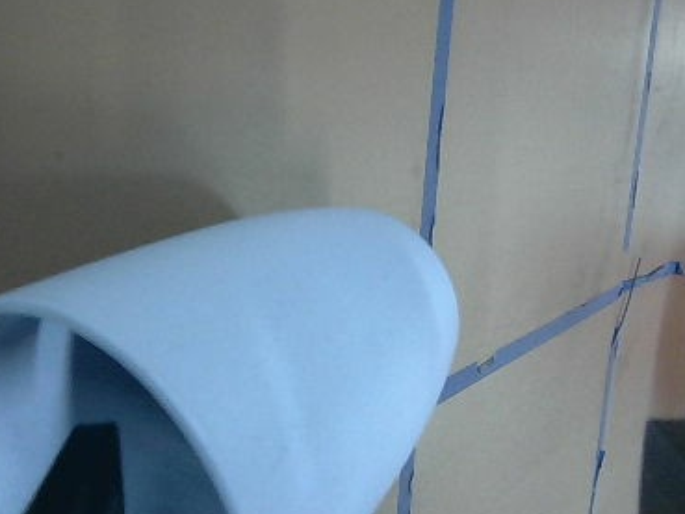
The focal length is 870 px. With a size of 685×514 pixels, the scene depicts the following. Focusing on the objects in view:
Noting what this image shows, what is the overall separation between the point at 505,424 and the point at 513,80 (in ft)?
0.531

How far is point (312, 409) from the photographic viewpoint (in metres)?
0.147

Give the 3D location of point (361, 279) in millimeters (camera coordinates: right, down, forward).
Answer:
(4, 4, 175)

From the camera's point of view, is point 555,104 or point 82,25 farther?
point 555,104

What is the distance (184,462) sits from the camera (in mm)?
200

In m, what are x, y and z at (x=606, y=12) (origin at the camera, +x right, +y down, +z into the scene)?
(0.128, -0.119, 0.422)

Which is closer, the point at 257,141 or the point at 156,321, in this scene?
the point at 156,321

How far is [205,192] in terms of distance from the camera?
0.218m

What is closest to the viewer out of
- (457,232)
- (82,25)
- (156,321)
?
(156,321)

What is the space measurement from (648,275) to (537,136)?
0.736 ft

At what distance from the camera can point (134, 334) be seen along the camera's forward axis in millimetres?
133

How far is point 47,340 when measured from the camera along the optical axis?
0.178 m

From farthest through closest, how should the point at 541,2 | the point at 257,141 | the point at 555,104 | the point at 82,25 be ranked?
the point at 555,104, the point at 541,2, the point at 257,141, the point at 82,25

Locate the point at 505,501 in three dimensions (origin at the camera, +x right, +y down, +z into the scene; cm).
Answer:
(8.0, 11.9, 43.1)

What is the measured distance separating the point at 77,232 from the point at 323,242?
0.180 feet

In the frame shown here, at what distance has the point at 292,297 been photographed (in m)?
0.158

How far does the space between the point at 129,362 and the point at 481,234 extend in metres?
0.242

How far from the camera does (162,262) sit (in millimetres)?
155

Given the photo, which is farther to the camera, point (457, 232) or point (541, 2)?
point (541, 2)

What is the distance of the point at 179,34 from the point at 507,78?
179 mm

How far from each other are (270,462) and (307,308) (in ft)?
0.109

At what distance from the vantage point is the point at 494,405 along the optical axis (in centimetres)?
39.5

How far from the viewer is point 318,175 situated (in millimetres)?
256
